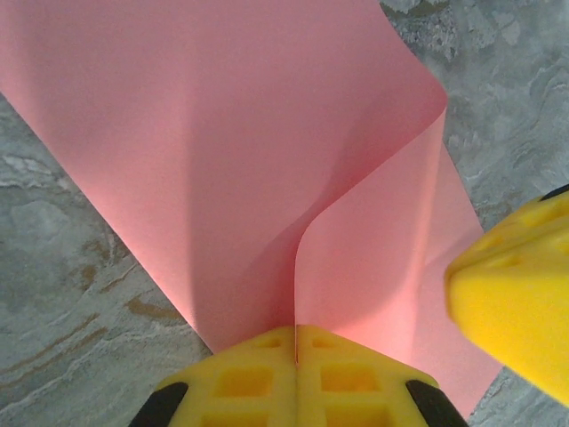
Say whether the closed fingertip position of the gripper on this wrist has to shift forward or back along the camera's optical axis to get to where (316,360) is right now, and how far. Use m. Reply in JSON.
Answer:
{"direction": "back", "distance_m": 0.022}

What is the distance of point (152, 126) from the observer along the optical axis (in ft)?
0.256

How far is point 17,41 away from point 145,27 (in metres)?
0.024

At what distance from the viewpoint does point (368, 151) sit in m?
0.104

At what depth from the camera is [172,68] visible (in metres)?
0.079

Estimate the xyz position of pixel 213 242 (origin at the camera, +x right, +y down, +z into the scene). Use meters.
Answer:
(-0.018, 0.007, 0.085)

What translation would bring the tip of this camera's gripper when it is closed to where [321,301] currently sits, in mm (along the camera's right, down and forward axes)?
(8, -11, 5)

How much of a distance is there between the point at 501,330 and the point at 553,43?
0.457 ft

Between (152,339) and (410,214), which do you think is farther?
(410,214)

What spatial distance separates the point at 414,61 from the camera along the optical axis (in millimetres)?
112

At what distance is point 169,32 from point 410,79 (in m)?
0.073

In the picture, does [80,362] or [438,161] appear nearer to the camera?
[80,362]

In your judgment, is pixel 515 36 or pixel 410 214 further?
pixel 515 36

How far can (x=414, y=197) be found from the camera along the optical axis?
0.367 ft

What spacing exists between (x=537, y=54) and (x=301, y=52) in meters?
0.112

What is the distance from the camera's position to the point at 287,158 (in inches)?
3.65

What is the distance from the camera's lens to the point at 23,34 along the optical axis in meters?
0.067

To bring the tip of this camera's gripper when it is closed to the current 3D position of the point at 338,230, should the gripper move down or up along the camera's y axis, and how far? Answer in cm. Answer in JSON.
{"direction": "up", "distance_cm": 3.0}

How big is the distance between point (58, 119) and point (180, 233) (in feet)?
0.112

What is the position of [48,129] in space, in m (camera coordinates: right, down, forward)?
(-0.049, -0.017, 0.070)

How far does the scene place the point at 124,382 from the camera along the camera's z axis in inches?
3.05

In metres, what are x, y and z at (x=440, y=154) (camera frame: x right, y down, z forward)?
(0.052, -0.020, 0.119)

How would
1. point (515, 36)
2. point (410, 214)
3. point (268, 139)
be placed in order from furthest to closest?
point (515, 36), point (410, 214), point (268, 139)

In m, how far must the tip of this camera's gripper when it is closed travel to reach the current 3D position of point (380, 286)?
0.033

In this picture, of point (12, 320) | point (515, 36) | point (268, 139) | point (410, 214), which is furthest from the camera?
point (515, 36)

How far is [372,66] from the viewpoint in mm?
104

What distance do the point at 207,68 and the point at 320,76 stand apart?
0.103ft
